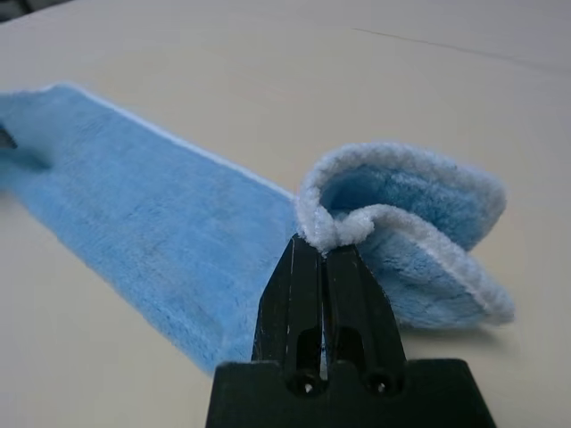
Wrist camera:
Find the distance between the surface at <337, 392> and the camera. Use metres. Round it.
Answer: 0.06 metres
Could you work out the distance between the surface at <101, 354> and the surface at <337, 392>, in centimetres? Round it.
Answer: 16 centimetres
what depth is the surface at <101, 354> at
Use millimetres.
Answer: 175 millimetres
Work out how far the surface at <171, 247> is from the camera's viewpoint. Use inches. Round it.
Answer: 8 inches
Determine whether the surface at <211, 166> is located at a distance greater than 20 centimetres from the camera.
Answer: yep
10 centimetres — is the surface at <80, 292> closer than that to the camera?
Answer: nope
